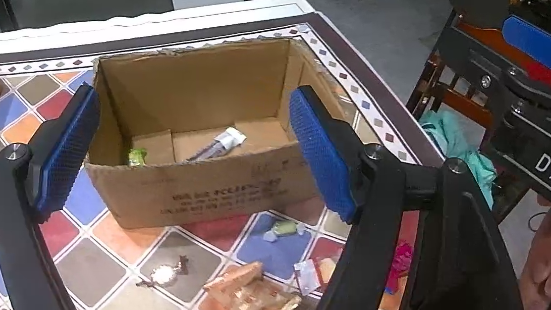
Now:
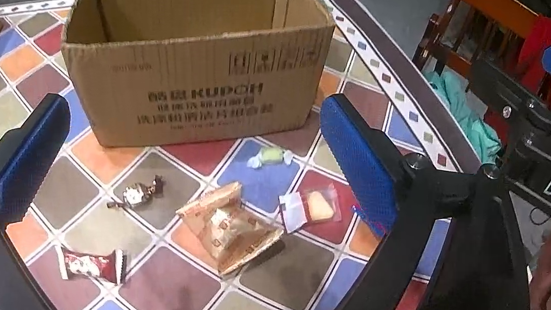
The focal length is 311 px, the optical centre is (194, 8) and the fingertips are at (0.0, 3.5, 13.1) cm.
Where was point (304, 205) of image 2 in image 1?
[317, 271]
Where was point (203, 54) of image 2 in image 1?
[227, 167]
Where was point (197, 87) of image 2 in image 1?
[220, 188]
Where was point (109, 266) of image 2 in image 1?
out of view
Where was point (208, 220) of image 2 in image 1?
[233, 296]
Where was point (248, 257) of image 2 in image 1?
out of view
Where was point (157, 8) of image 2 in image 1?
[167, 93]
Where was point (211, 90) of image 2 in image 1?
[233, 188]
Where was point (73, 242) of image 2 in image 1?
out of view
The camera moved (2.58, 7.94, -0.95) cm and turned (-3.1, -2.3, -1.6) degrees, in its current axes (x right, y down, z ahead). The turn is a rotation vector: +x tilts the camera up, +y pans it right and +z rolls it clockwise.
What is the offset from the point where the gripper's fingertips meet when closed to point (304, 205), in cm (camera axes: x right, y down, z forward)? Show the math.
In image 1: (317, 271)
Lens distortion: too large to triangulate
Depth by eye ≈ 23.1 cm
Right of the camera ≈ 10.0 cm
Down from the camera ≈ 18.1 cm
From the fingertips = (right, down, depth) - fingertips = (10.0, 18.1, 23.1) - (0.0, 3.5, 13.1) = (10.0, 14.6, 10.0) cm
Between the fingers? no
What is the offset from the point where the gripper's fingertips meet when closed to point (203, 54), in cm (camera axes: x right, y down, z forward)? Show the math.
In image 1: (227, 167)
Lens distortion: too large to triangulate
Depth by eye ≈ 23.6 cm
Right of the camera = (x - centre x) × depth / focal length = (203 - 194) × 23.6 / 311 = 0.7 cm
Down from the camera = (y - centre y) × depth / focal length = (54 - 8) × 23.6 / 311 = 3.5 cm
From the fingertips = (right, down, depth) - fingertips = (0.7, 3.5, 23.6) - (0.0, 3.5, 13.1) = (0.7, 0.0, 10.5) cm
Between the fingers? no
